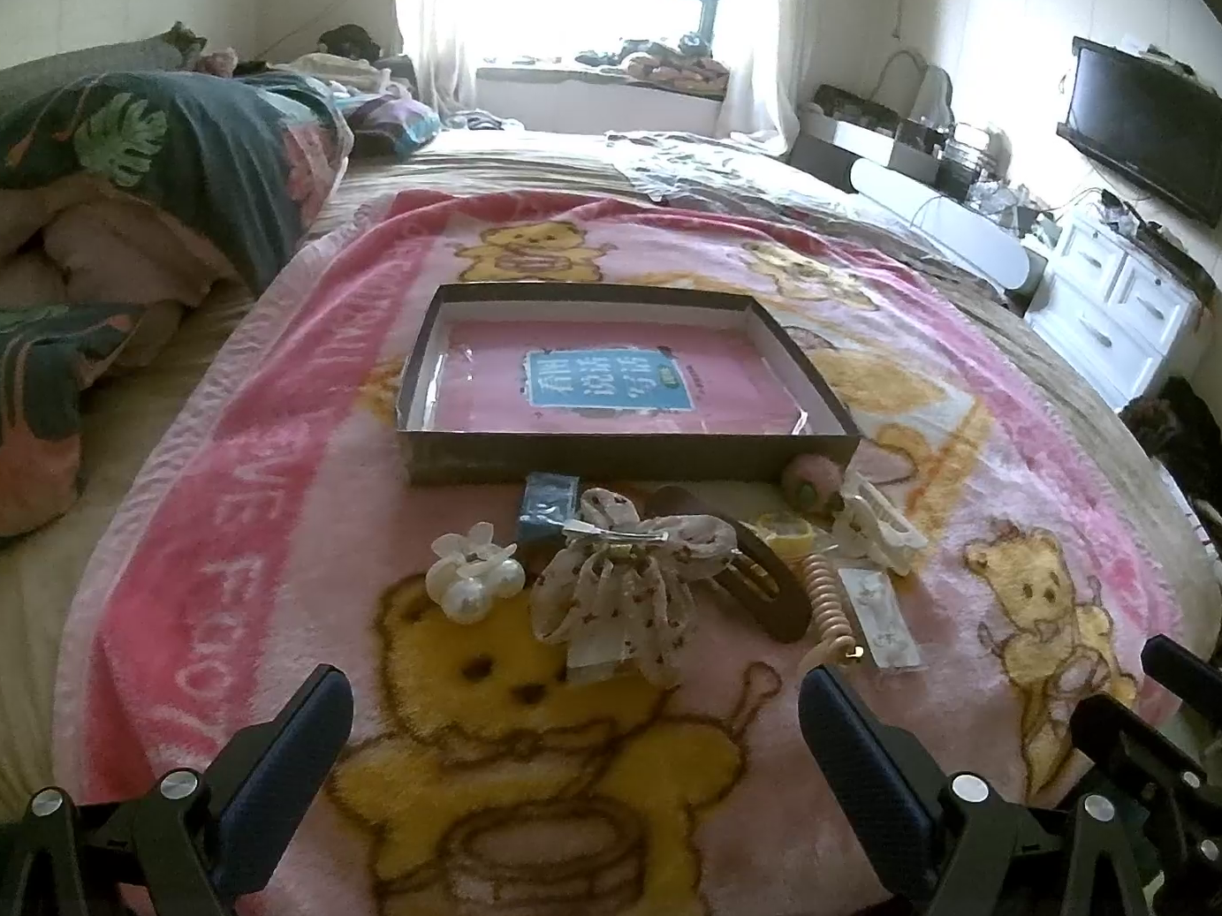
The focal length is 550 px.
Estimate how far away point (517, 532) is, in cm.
29.9
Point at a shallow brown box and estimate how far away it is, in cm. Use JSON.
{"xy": [626, 469], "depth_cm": 32.8}
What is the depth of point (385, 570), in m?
0.275
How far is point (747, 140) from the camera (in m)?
2.201
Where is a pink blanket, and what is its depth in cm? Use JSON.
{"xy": [292, 526], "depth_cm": 29.0}
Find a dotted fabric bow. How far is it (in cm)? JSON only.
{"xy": [626, 584], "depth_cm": 23.1}
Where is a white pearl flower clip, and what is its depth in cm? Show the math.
Location: (475, 575)
Opposite edges: (431, 598), (503, 547)
Span in the image = √((503 − 431)² + (598 − 547)²) = 88 px
Real span ≈ 4.2 cm
Distance from the camera = focal length × real span ÷ span in the image = 550 × 4.2 ÷ 88 = 26.2 cm
